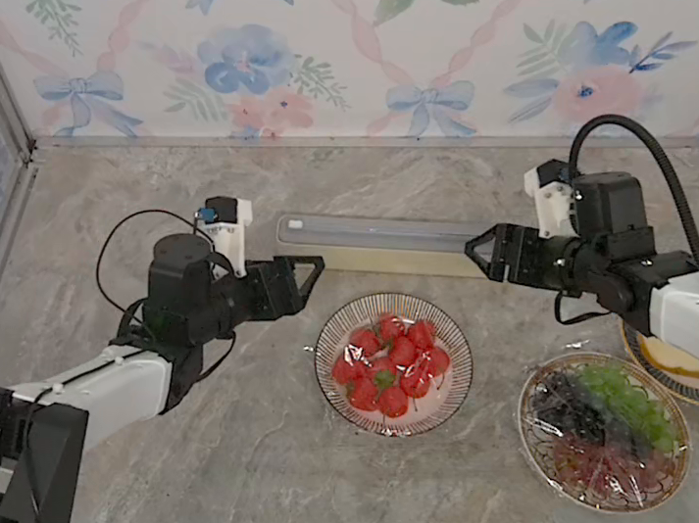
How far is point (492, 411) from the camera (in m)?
0.935
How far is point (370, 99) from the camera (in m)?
1.212
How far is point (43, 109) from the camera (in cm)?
122.1
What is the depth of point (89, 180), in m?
1.188
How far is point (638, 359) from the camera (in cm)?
94.6
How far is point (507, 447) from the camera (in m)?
0.907
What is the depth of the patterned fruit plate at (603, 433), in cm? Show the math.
Opposite edges: (603, 352), (603, 514)
Actual size: about 20.2 cm
Size in the image = 514 - 352 = 162 px
Focal length: about 730 px
Distance = focal length * actual size / size in the image = 730 * 20.2 / 162 = 91.0 cm
